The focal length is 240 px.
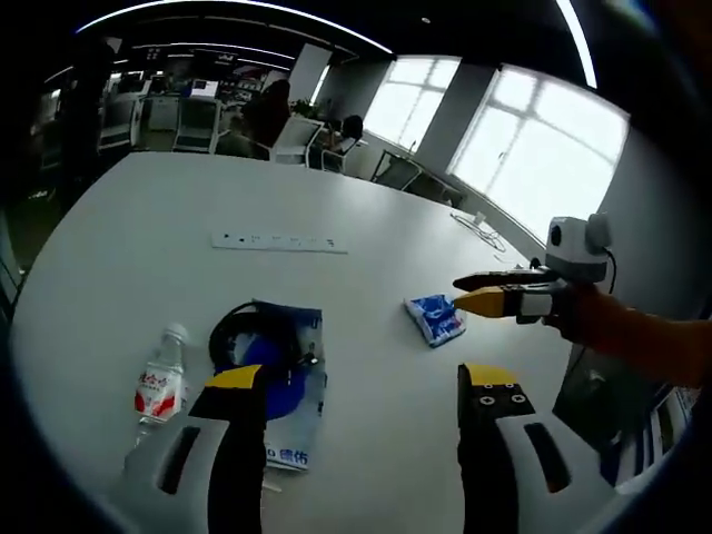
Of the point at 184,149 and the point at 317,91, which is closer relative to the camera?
the point at 184,149

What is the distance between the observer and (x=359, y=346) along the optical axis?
332mm

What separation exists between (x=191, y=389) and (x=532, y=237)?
8.135 ft

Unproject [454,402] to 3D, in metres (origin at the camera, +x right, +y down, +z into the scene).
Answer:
(0.144, 0.213, 0.303)

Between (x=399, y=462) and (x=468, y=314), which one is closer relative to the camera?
(x=399, y=462)

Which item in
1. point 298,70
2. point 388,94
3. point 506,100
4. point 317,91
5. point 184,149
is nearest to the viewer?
point 184,149

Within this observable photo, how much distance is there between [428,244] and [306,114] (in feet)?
10.801

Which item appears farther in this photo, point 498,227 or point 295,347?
point 498,227

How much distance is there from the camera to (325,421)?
222mm

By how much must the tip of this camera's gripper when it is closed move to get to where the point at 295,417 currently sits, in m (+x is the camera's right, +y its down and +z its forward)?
(-0.070, 0.114, 0.084)

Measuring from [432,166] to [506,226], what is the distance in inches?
50.35

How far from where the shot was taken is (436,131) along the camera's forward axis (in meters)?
2.661

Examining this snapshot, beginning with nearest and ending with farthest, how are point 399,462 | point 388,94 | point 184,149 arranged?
1. point 399,462
2. point 184,149
3. point 388,94

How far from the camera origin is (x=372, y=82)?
377.4 centimetres

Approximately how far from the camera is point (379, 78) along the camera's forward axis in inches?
141.83

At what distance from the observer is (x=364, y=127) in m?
4.023

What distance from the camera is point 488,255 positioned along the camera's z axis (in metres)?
1.028

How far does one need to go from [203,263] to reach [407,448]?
0.407 m

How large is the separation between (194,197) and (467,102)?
3127 millimetres

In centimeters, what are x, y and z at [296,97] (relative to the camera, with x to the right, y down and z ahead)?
(-157.5, -401.7, 439.9)

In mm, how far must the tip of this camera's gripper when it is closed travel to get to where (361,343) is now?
224

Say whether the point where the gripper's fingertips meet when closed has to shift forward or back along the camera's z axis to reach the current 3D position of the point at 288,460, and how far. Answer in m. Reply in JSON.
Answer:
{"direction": "forward", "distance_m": 0.036}

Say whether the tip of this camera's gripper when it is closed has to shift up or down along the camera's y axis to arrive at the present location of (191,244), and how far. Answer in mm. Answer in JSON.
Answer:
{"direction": "up", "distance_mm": 89}

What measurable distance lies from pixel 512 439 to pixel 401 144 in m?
3.854

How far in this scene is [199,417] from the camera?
0.160 feet

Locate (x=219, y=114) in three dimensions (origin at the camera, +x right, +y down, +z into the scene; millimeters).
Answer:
(-1272, -1351, 1479)

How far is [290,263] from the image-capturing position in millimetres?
420
